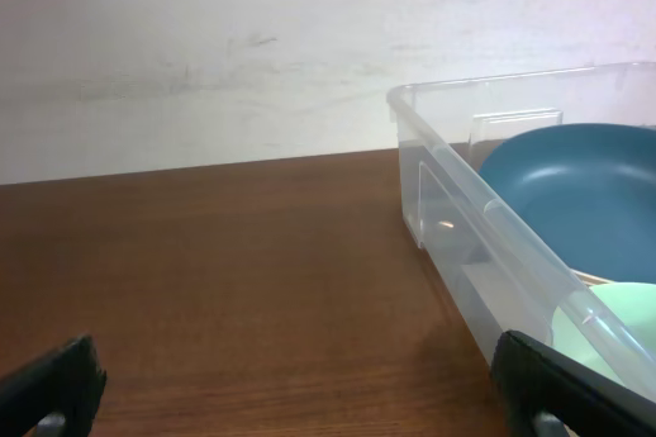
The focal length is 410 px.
The approach depth from the fingertips to the blue dish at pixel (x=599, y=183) is about 11.3 inches.
The TCP must translate sideways to align with the blue dish, by 11.1 inches right.
